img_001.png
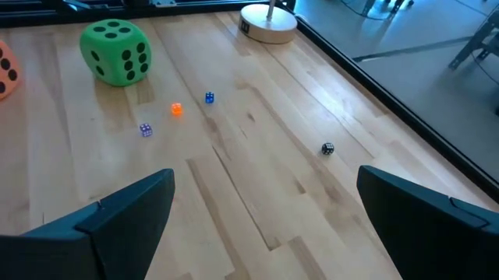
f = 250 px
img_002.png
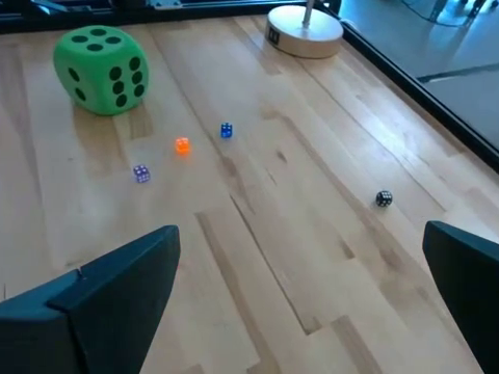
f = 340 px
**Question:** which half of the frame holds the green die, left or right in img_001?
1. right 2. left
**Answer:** 2

